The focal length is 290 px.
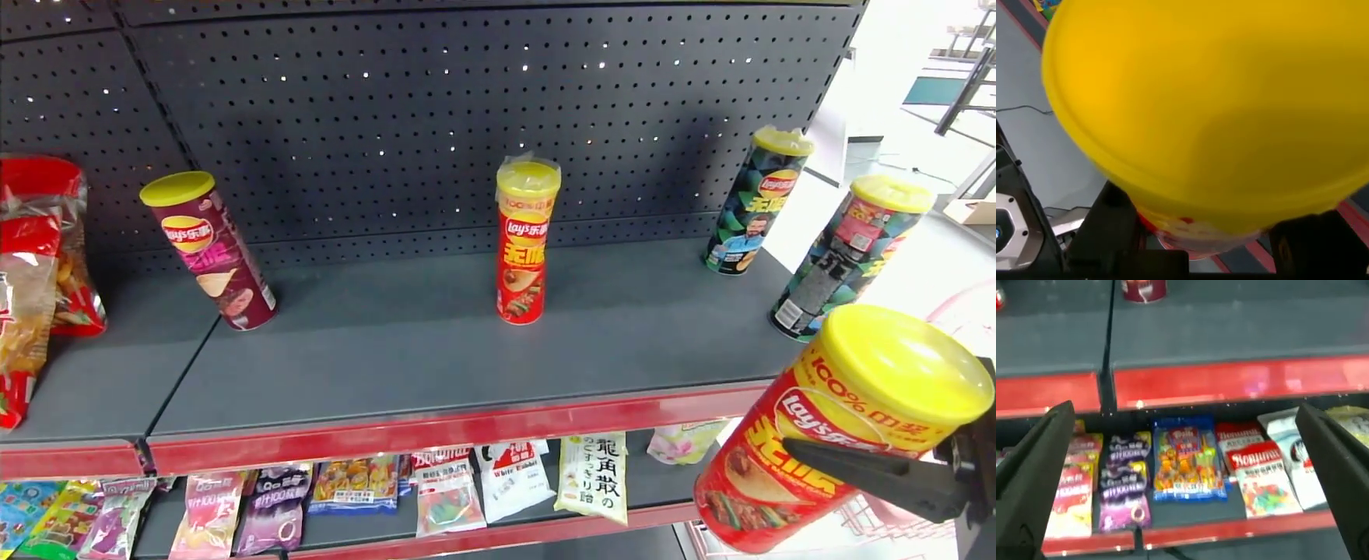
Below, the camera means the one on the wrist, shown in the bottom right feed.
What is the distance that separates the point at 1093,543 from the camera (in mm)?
589

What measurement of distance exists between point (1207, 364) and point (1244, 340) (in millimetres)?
62

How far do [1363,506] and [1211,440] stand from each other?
642 millimetres

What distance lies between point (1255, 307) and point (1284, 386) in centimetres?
14.2

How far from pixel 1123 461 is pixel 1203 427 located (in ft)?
0.721

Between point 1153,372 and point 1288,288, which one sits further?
point 1288,288

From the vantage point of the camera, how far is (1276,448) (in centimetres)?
69.8

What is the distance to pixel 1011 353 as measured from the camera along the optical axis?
31.9cm

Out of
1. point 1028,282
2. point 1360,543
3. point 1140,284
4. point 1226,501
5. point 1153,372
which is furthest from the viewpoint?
point 1226,501

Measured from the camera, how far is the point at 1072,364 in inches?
11.89

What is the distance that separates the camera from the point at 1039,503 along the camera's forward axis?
0.089 meters

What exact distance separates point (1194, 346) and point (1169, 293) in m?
0.154

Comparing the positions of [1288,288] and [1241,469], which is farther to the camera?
[1241,469]

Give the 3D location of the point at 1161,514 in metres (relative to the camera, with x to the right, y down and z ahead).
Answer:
(-0.046, 0.204, 0.613)

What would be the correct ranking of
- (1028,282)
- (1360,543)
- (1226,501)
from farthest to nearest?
(1226,501) → (1028,282) → (1360,543)

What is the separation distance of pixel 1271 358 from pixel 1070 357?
0.221m

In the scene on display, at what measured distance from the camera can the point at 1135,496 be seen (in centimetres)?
62.7

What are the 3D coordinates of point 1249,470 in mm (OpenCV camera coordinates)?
(152, 115, 667)

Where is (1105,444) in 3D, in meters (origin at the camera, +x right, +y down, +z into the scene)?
(-0.201, 0.064, 0.737)

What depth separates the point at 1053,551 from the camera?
0.588 m

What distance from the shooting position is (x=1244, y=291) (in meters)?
0.444

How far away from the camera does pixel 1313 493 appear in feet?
2.157
